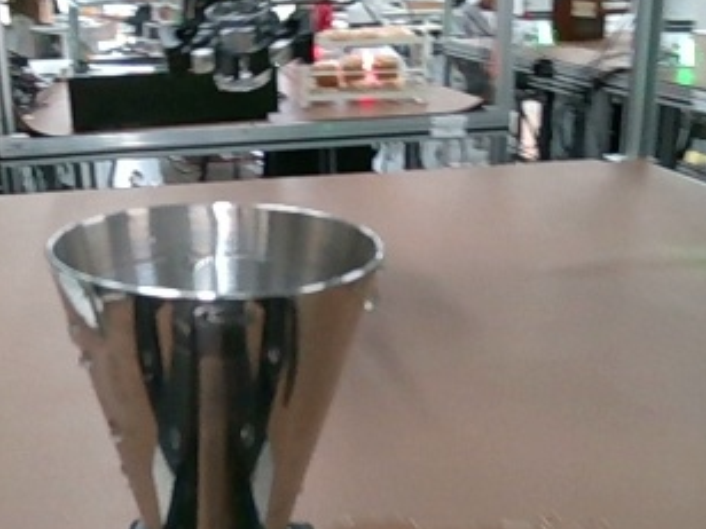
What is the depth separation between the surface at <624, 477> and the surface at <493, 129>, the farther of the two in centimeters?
~155.6 cm.
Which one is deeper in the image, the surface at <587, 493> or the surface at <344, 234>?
The surface at <587, 493>.
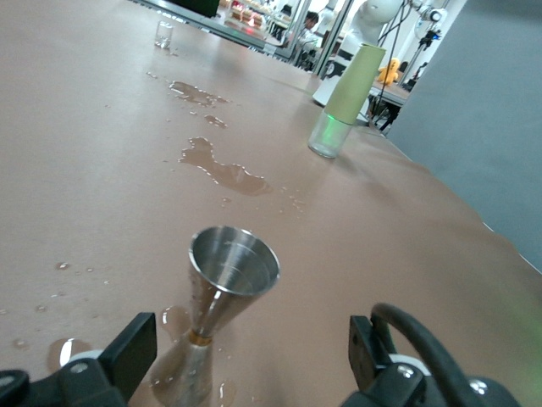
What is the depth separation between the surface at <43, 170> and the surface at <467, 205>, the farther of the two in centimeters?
~49.0 cm.
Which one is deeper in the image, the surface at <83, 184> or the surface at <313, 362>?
The surface at <83, 184>.
